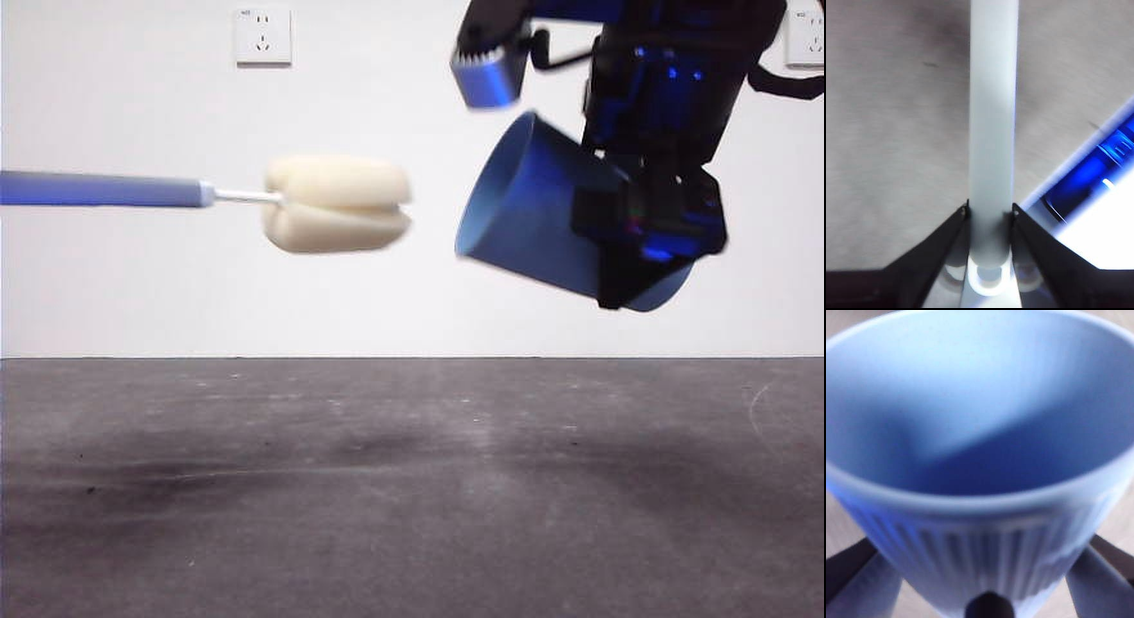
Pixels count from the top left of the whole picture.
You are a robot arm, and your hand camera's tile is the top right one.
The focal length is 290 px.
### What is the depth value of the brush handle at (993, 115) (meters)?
0.108 meters

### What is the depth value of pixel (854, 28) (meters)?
0.282 meters

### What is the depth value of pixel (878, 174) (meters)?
0.287 meters

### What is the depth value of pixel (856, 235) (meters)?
0.295 meters

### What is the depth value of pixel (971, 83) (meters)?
0.110 meters

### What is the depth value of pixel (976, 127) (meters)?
0.111 meters

